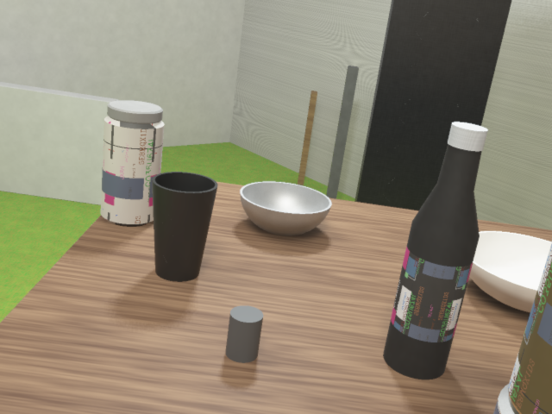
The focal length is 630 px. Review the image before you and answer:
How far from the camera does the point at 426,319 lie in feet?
1.804

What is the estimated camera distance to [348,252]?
2.716 feet

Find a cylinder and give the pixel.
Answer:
(244, 334)

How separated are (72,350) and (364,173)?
1574 mm

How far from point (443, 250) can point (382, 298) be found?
0.199m

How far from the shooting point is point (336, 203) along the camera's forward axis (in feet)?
3.321

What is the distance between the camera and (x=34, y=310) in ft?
1.968

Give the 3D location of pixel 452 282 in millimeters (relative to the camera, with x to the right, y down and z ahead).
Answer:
(153, 65, 537)

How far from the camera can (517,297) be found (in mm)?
685

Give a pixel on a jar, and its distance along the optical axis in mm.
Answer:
[130, 161], 778 mm

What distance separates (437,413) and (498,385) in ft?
0.285

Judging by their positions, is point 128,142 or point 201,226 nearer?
point 201,226

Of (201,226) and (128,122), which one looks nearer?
(201,226)

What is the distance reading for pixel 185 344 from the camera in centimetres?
57.7

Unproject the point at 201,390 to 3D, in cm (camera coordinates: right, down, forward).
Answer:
(-6.1, 15.0, 51.8)

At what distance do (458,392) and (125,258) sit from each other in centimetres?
39.1

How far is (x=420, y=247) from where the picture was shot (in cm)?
53.8

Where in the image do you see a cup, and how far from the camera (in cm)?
[181, 222], 65.9 cm

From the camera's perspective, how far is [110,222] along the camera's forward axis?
0.813 m

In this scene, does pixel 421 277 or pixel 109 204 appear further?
pixel 109 204

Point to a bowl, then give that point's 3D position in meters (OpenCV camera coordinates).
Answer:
[284, 202], at (0.012, -0.007, 0.919)
